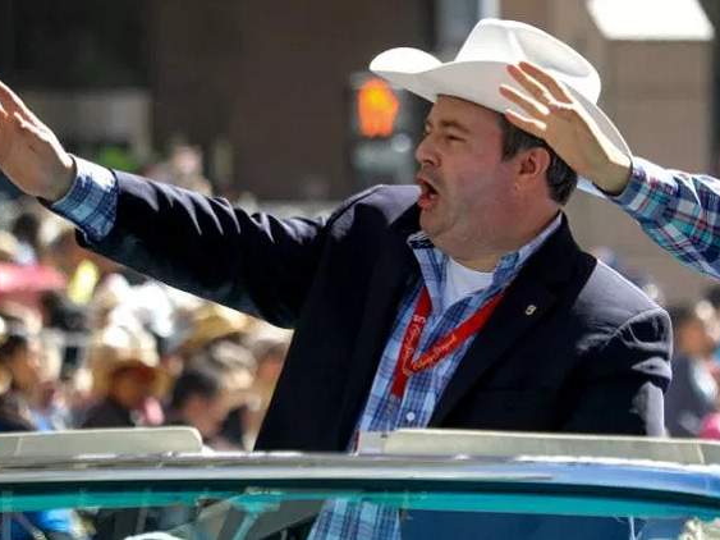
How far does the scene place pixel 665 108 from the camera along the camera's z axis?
34937 millimetres

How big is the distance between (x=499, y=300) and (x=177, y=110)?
197 ft

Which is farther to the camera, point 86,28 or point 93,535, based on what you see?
point 86,28

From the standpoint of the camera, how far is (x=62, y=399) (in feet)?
64.6

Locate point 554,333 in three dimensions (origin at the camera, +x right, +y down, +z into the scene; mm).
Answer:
(387, 126, 8687)

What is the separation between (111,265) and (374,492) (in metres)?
20.0

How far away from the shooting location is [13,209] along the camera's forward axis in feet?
134

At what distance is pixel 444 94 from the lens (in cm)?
948

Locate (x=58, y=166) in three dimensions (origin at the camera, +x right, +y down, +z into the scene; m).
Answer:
(-0.62, -0.21, 8.97)

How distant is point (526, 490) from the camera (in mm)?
6332

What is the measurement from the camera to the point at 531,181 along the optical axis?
30.3 feet

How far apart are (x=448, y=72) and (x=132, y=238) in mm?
768

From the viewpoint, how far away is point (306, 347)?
29.7ft

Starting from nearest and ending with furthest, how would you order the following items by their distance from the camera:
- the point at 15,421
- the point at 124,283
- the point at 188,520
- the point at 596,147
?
the point at 188,520 → the point at 596,147 → the point at 15,421 → the point at 124,283

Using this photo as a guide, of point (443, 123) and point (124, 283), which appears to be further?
point (124, 283)

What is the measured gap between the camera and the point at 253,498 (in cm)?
636

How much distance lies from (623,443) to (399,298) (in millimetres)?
2482

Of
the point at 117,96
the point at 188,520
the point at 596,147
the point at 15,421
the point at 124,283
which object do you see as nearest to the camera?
the point at 188,520

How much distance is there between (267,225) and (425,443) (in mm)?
3097

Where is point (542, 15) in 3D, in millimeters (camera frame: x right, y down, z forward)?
(1440, -1999, 34375)

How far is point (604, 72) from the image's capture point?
34.7m

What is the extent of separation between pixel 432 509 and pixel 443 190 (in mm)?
2707

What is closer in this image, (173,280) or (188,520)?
(188,520)
